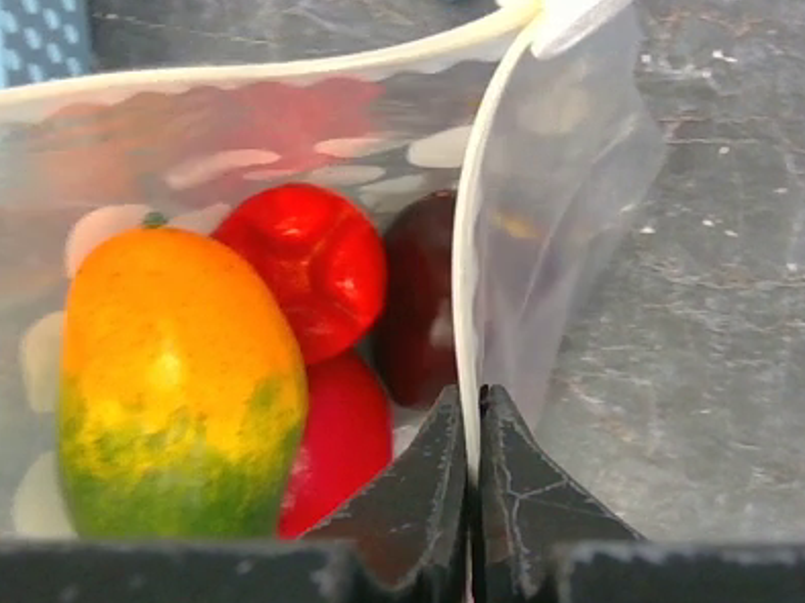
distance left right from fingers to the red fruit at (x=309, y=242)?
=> 4.7 cm to the left to line up with the red fruit at (x=309, y=242).
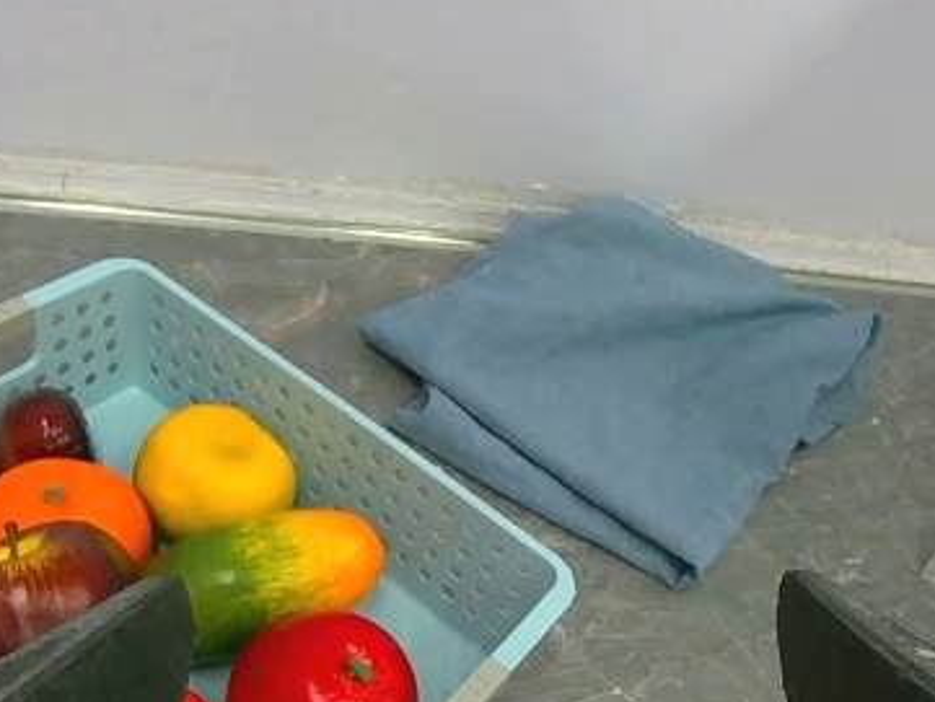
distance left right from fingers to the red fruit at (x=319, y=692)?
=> 6.4 cm to the left to line up with the red fruit at (x=319, y=692).
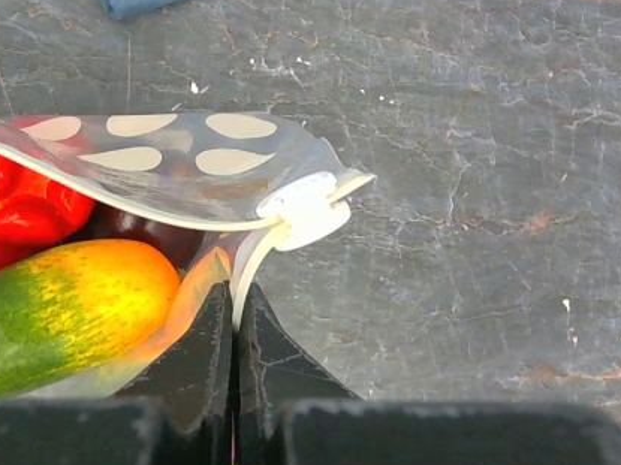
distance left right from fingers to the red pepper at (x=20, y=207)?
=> 9.8 cm to the left to line up with the red pepper at (x=20, y=207).
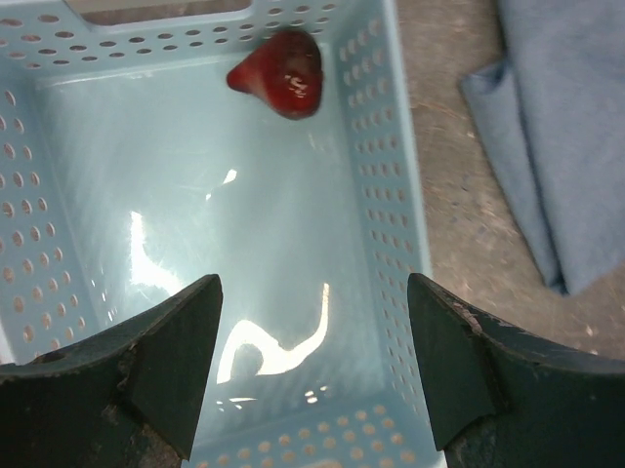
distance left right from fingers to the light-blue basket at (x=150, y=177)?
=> 10.4 cm to the left to line up with the light-blue basket at (x=150, y=177).
